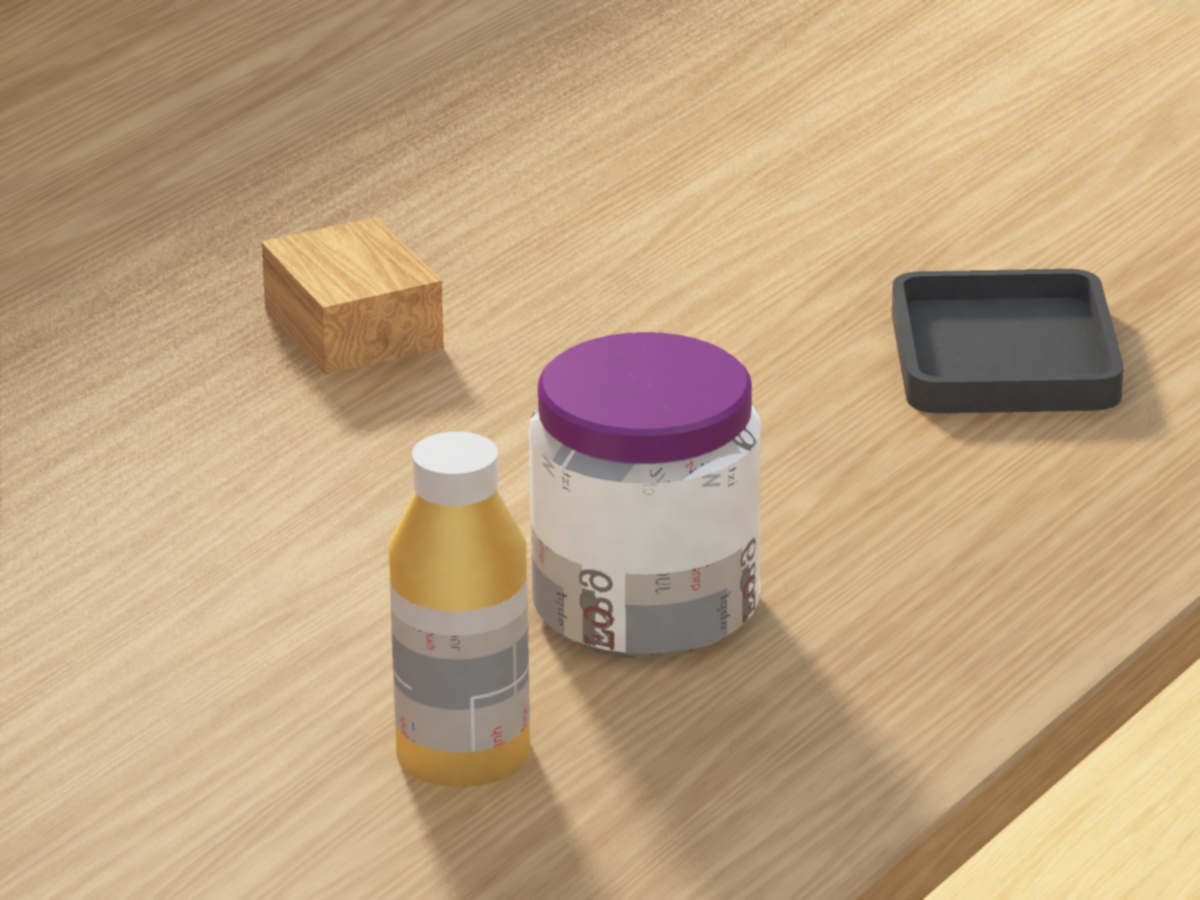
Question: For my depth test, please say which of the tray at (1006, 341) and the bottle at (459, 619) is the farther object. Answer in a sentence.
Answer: In this photo, of the tray at (1006, 341) and the bottle at (459, 619), the more distant one is the tray.

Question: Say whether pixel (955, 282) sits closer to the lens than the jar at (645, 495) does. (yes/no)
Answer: No

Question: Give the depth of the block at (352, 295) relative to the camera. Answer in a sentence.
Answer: From the viewpoint of this photo, the block at (352, 295) is 6.1 feet away.

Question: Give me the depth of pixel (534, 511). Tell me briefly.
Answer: Pixel (534, 511) lies at roughly 5.4 feet from the camera.

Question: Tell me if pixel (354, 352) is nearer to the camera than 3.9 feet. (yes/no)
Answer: No

